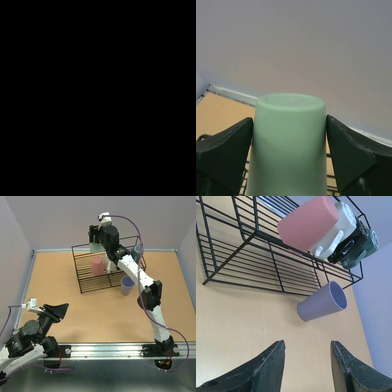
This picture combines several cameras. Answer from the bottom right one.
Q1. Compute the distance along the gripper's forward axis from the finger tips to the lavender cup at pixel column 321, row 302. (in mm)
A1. 296 millimeters

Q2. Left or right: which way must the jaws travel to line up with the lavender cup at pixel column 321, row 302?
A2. right

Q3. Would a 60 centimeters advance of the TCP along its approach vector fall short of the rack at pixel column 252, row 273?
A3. no

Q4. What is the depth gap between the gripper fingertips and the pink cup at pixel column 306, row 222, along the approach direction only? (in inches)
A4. 11.4 inches

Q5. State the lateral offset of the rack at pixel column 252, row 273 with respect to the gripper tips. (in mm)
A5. left 146 millimeters

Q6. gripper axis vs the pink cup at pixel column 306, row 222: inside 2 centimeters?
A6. no

